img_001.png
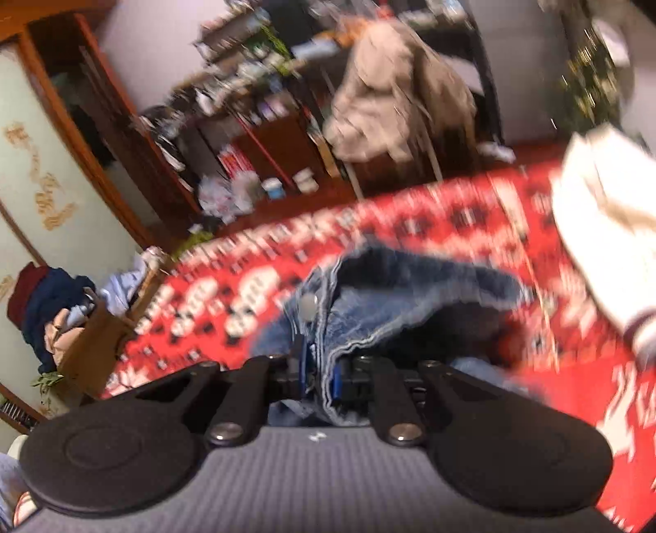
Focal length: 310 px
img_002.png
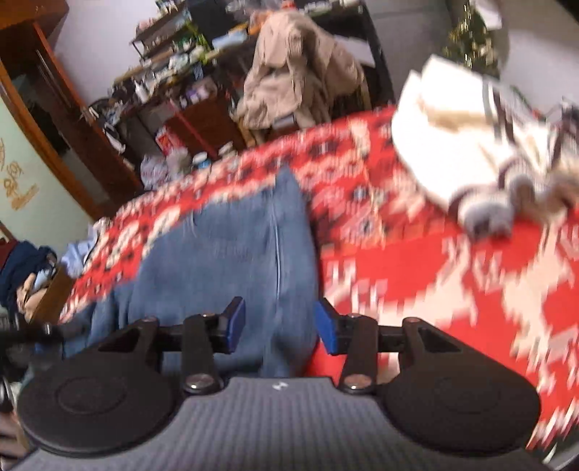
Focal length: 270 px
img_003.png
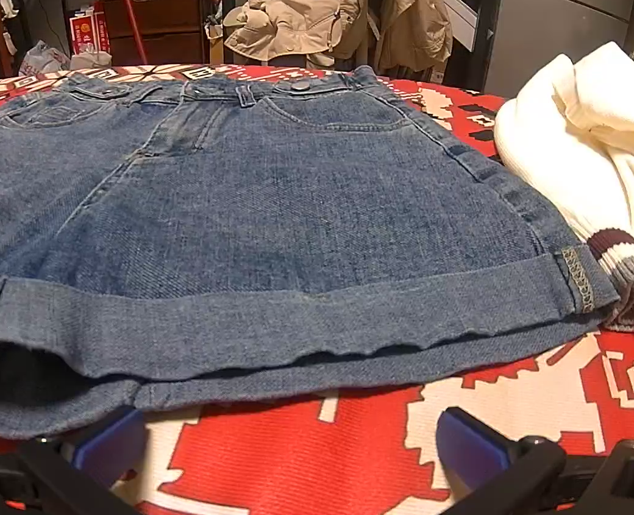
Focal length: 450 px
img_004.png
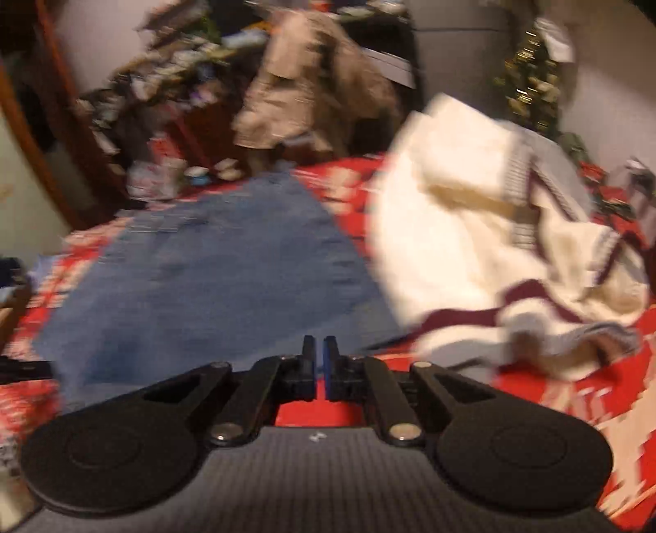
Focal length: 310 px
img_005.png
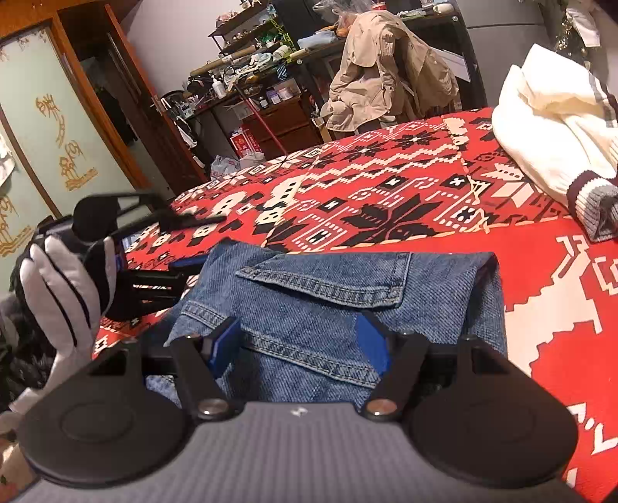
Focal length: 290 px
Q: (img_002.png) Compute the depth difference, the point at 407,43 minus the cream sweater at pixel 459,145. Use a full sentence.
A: The depth gap between the cream sweater at pixel 459,145 and the farther point at 407,43 is 860 millimeters.
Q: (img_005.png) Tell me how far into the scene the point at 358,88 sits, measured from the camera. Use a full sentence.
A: Looking through the camera, the point at 358,88 is about 973 millimeters away.
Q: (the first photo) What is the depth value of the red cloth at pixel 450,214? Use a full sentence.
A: Relative to the camera, the red cloth at pixel 450,214 sits at a depth of 408 millimeters.
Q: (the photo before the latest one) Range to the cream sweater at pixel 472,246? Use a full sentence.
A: The cream sweater at pixel 472,246 is at a depth of 206 millimeters.
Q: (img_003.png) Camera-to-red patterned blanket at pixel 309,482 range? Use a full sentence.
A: The distance from the camera to the red patterned blanket at pixel 309,482 is 138 millimeters.
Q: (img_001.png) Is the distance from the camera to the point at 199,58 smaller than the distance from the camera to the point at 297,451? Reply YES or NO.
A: NO
